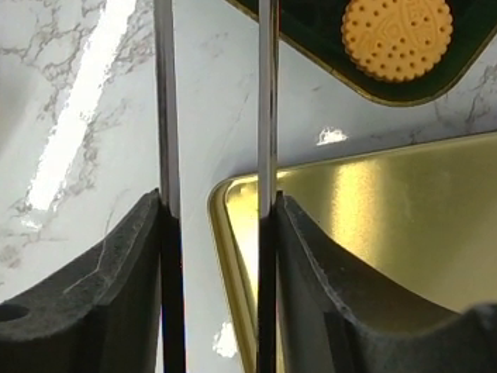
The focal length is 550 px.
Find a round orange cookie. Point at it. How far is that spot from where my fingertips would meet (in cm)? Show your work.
Where the fingertips would meet: pixel (218, 210), depth ≈ 14.9 cm
Round orange cookie: pixel (399, 20), depth ≈ 24.3 cm
Ahead = object depth - fingertip depth = 24.3 - 14.9 = 9.4 cm
Right of the fingertips ≈ 7.9 cm
Down from the fingertips ≈ -7.1 cm
Distance = sqrt(ahead^2 + right^2 + down^2) = sqrt(9.4^2 + 7.9^2 + (-7.1)^2) = 14.2 cm
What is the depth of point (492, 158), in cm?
26.3
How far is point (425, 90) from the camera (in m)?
0.24
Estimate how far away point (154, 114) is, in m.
0.28
